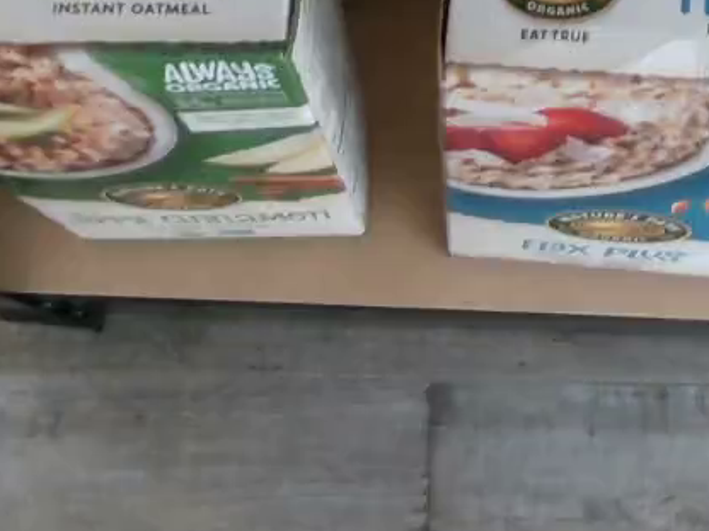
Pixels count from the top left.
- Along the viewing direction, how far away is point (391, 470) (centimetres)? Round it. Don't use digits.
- fifty-one centimetres
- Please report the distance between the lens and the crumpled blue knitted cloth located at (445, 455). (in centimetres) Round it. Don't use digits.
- can't see any crumpled blue knitted cloth
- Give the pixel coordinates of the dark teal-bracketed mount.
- dark teal-bracketed mount not found
